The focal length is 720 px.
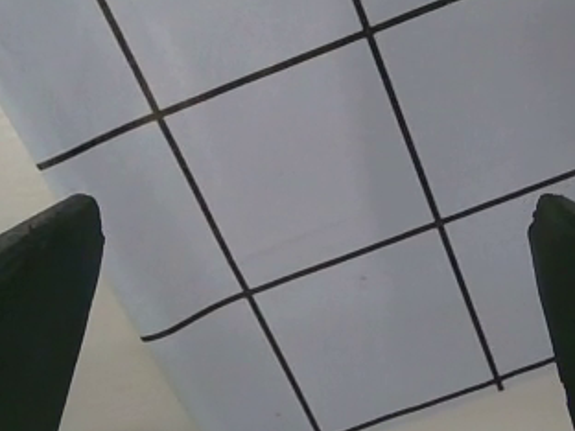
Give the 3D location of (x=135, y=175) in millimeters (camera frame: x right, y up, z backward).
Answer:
(-57, 15, -276)

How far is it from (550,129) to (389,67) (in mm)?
67

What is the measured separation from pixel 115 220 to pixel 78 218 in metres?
0.150

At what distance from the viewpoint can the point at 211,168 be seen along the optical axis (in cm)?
27.5

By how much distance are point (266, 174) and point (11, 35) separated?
0.339 ft

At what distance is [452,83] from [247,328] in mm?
132

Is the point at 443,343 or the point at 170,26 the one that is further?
the point at 443,343

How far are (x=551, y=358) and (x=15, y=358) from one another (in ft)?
0.854

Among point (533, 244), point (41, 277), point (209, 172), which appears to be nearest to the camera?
point (41, 277)

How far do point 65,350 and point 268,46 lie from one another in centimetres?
14.9

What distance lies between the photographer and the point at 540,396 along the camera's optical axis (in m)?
0.326

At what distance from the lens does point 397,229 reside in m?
0.287

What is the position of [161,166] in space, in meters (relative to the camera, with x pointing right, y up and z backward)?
(-0.047, 0.019, -0.274)

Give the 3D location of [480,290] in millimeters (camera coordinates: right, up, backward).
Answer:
(80, -31, -301)

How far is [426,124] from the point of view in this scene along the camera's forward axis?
0.267m

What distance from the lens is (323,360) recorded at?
31.6 centimetres

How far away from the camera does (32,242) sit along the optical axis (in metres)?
0.118

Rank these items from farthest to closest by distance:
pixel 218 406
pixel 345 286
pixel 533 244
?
1. pixel 218 406
2. pixel 345 286
3. pixel 533 244

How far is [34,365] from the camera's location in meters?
0.119

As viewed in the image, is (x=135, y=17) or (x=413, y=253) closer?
(x=135, y=17)

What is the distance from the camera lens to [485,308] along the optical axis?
11.98 inches

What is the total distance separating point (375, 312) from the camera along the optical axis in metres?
0.305
